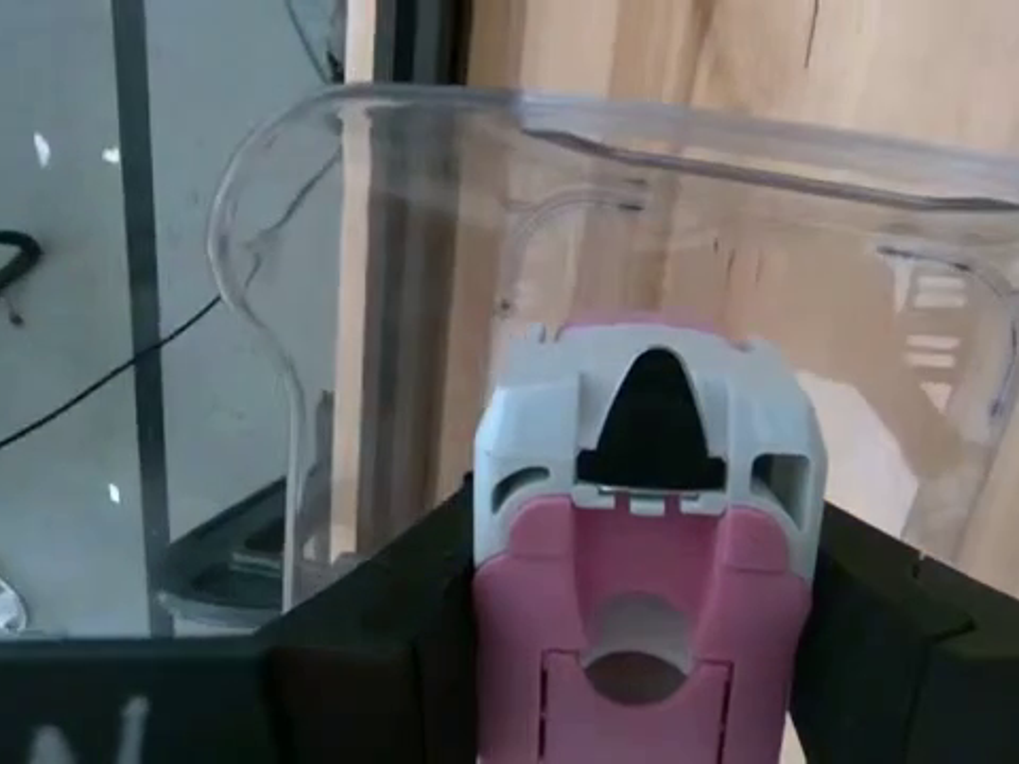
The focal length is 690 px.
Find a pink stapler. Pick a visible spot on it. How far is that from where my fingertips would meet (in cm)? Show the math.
Where the fingertips would meet: at (629, 509), depth ≈ 11.0 cm
Pink stapler: at (652, 448), depth ≈ 7.5 cm
Forward = object depth − fingertip depth = 7.5 − 11.0 = -3.5 cm
Right of the fingertips ≈ -0.1 cm
Down from the fingertips ≈ -1.3 cm
Total distance = √(forward² + right² + down²) = √((-3.5)² + (-0.1)² + (-1.3)²) = 3.7 cm
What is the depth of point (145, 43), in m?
1.185
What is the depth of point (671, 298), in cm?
19.5
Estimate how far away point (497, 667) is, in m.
0.078
